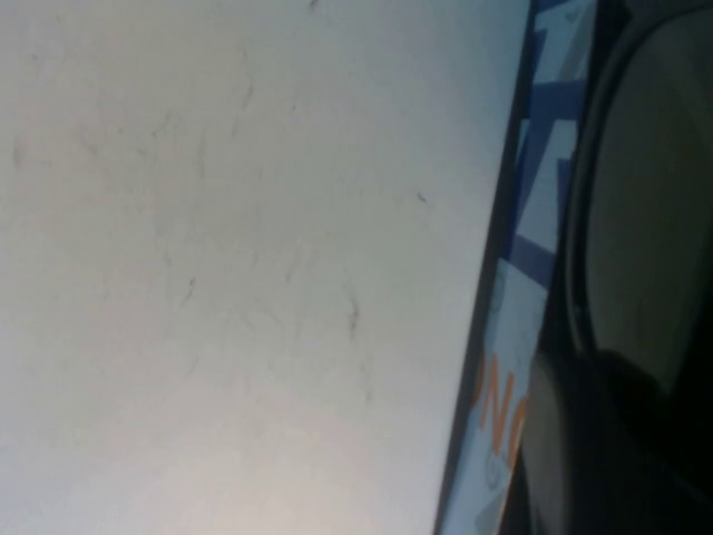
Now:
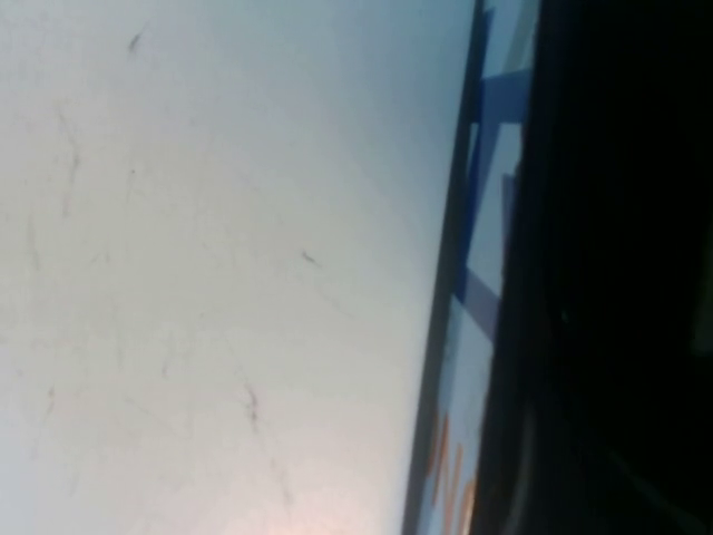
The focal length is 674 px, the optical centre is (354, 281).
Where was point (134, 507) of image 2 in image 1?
[242, 387]
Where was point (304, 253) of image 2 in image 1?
[418, 195]
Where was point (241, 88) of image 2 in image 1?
[391, 53]
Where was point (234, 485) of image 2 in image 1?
[327, 379]
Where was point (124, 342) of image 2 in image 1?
[260, 248]
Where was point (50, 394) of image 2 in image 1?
[191, 282]
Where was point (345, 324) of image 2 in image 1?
[440, 259]
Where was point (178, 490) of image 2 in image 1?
[281, 378]
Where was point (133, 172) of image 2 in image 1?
[294, 108]
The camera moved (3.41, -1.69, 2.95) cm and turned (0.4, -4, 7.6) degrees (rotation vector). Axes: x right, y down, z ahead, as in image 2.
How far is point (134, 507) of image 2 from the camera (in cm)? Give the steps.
In image 1: (242, 387)
Lens distortion: small
Without the rotation = (242, 387) rotated by (-0.4, 4, -7.6) degrees = (305, 402)
Parallax in x = 305 − 134 = 171 px
Pixels from centre = 305 − 354 = -49 px
Depth = (focal length × move right − pixels from centre × move ahead) ÷ parallax = (674 × 3.41 − (-49) × 2.95) ÷ 171 = (2298.34 − (-144.55)) ÷ 171 = 2442.89 ÷ 171 = 14.3 cm
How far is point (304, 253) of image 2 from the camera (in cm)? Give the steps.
In image 1: (418, 195)
Lens distortion: small
Without the rotation = (418, 195) rotated by (-0.4, 4, -7.6) degrees = (454, 188)
Parallax in x = 454 − 304 = 150 px
Pixels from centre = 454 − 354 = 100 px
Depth = (focal length × move right − pixels from centre × move ahead) ÷ parallax = (674 × 3.41 − 100 × 2.95) ÷ 150 = (2298.34 − 295) ÷ 150 = 2003.34 ÷ 150 = 13.4 cm
